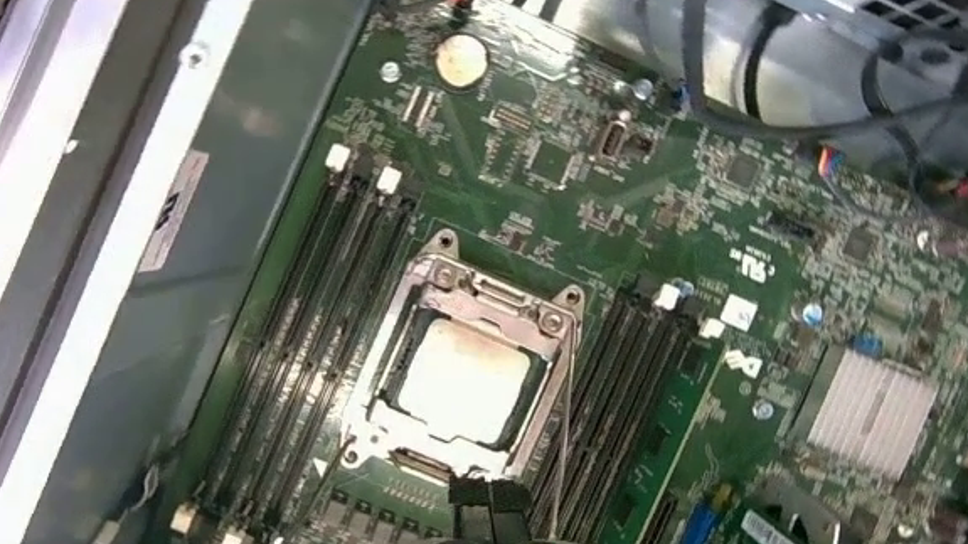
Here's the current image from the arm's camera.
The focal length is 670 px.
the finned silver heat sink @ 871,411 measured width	0.04 m
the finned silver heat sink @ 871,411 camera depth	0.27 m
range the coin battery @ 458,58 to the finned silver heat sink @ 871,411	0.22 m
